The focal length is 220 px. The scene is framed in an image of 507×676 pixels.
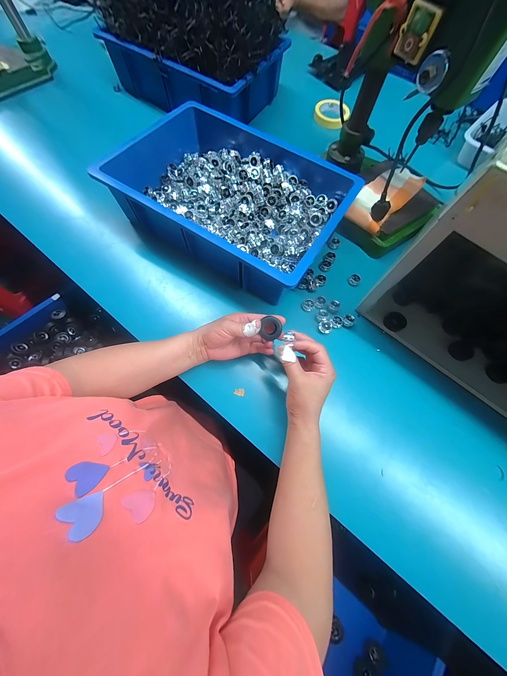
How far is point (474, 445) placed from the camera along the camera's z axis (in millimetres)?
395

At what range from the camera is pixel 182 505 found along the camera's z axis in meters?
0.229

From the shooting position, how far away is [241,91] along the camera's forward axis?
1.860 ft

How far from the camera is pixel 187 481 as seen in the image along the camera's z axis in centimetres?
27.4

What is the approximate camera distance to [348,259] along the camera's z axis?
52.3 cm

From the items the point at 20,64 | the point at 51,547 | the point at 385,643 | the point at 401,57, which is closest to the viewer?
the point at 51,547

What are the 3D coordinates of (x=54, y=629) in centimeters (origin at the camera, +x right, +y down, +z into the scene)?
(-11.1, 16.3, 12.4)

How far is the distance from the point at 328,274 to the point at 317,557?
47.7cm

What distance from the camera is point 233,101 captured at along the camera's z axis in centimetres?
58.1

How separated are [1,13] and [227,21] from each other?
1.559 metres

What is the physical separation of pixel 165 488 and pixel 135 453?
0.160 feet

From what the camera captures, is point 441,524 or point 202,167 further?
point 202,167

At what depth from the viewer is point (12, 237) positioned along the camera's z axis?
0.991 metres

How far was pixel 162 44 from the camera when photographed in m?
0.576

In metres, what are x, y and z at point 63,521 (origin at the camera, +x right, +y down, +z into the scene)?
(-0.137, 0.132, 0.159)

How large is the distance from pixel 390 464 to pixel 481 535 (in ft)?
0.511

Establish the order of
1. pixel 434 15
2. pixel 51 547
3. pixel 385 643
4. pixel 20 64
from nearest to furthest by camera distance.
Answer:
pixel 51 547 < pixel 434 15 < pixel 385 643 < pixel 20 64

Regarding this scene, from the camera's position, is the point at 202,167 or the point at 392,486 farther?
the point at 202,167

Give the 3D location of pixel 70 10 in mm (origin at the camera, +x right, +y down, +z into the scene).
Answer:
(-792, -1414, 956)

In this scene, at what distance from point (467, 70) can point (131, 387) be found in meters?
0.685

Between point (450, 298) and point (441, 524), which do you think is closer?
point (441, 524)

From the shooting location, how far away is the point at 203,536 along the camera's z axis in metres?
0.226

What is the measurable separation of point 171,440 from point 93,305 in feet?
1.827
